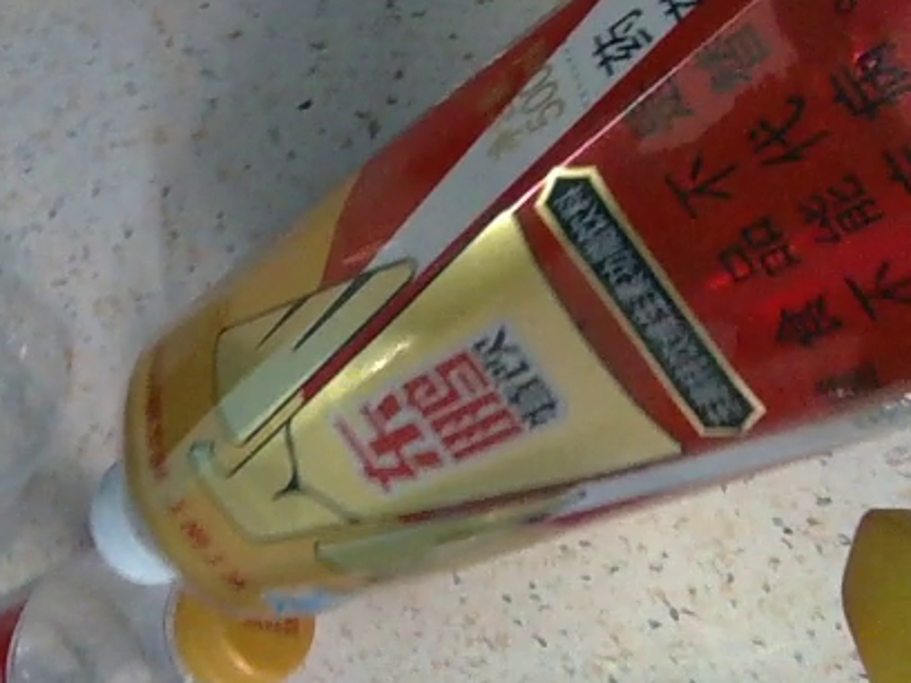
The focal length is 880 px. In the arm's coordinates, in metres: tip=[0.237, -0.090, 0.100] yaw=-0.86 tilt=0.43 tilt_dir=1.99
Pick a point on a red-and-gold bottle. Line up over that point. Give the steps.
Red-and-gold bottle: at (617, 338)
Spot straight below the gripper: (484, 447)
Offset right in the picture ≈ 0.016 m
Offset up in the picture ≈ 0.019 m
Picture right, in the arm's axes = (cos(yaw), sin(yaw)) = (cos(-0.86), sin(-0.86)) = (0.652, -0.758)
Picture up, in the arm's axes = (-sin(yaw), cos(yaw)) = (0.758, 0.652)
Move = offset right × picture right + offset up × picture up = 0.016 × (0.652, -0.758) + 0.019 × (0.758, 0.652) = (0.025, 0.000) m
Target = tip + move = (0.237, -0.090) + (0.025, 0.000) = (0.262, -0.090) m
Distance to move = √(0.025² + 0.000²) = 0.025 m
Already lined up (within 0.02 m)? 0.025 ≥ 0.02, so no
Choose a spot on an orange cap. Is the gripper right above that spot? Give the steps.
Orange cap: at (237, 648)
Spot straight below the gripper: (484, 447)
Offset right in the picture ≈ -0.062 m
Offset up in the picture ≈ -0.081 m
Picture right, in the arm's axes = (cos(yaw), sin(yaw)) = (cos(-0.86), sin(-0.86)) = (0.652, -0.758)
Picture up, in the arm's axes = (-sin(yaw), cos(yaw)) = (0.758, 0.652)
Move = offset right × picture right + offset up × picture up = -0.062 × (0.652, -0.758) + (-0.081) × (0.758, 0.652) = (-0.102, -0.006) m
Target = tip + move = (0.237, -0.090) + (-0.102, -0.006) = (0.135, -0.096) m
Distance to move = √((-0.102)² + (-0.006)²) = 0.102 m
Lined up (within 0.02 m)? 0.102 ≥ 0.02, so no
